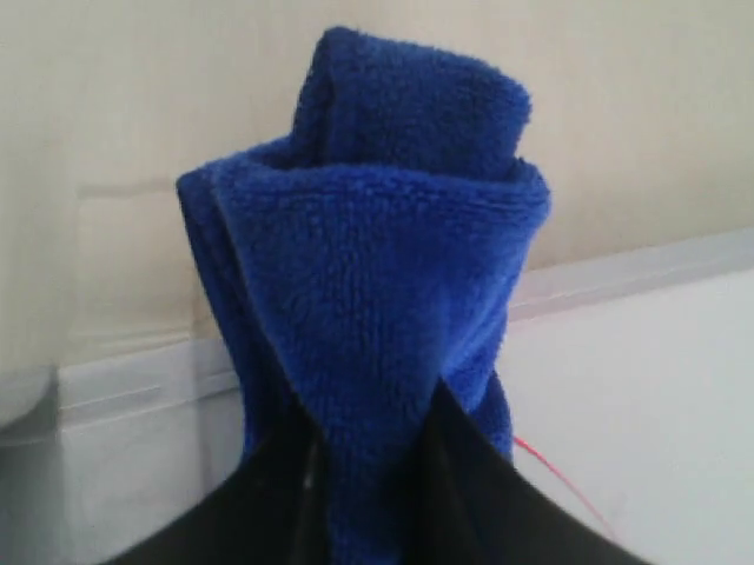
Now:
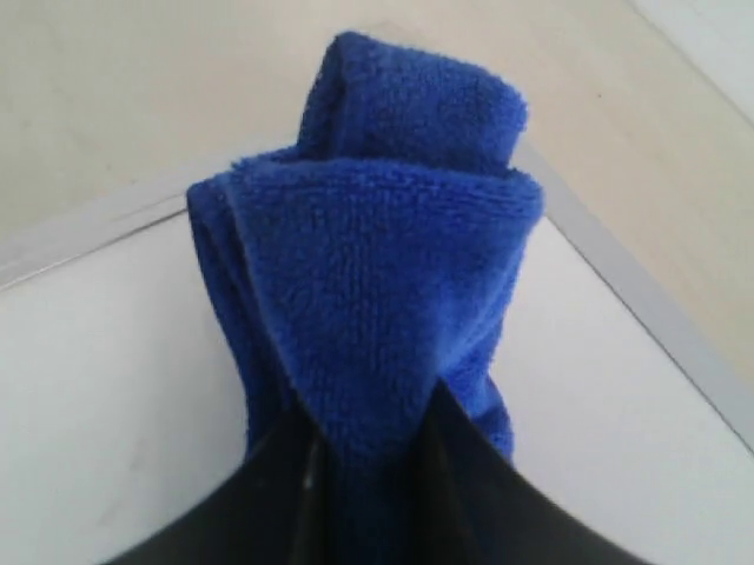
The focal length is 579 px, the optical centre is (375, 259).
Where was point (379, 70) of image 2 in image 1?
moved
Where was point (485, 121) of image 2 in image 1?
moved
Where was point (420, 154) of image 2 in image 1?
moved
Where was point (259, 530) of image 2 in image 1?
on the gripper
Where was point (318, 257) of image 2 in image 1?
moved
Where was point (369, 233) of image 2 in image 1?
moved
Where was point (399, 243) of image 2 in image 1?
moved
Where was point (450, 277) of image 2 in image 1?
moved
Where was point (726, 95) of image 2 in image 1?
out of view
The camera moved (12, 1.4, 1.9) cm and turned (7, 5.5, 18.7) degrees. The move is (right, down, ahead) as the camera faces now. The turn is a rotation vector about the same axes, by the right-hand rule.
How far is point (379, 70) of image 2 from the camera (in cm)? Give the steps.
Match in image 1: it moved, so can't triangulate
Depth ≈ 9.7 cm
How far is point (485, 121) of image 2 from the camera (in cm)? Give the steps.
Match in image 1: it moved, so can't triangulate
Depth ≈ 10.2 cm
